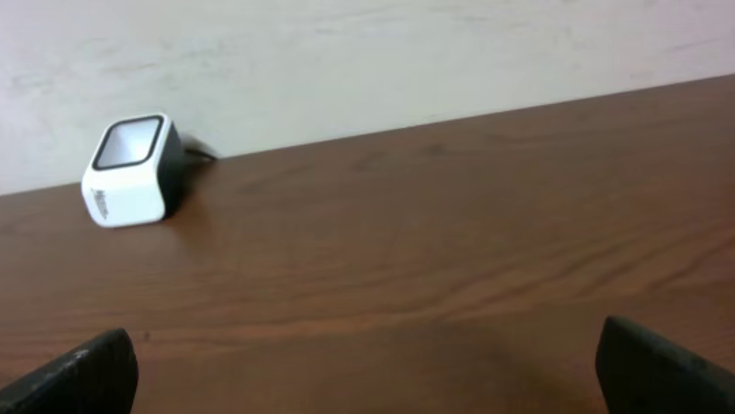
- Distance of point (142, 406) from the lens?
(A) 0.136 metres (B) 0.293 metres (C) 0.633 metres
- B
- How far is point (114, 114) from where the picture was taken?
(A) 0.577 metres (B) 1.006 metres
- A
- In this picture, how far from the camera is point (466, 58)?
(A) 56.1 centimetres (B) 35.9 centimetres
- A
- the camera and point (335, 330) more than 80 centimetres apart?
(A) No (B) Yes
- A
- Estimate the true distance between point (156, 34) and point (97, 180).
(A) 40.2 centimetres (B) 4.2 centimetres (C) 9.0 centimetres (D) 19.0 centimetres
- D
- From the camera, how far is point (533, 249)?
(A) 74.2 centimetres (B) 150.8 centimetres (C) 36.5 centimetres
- C
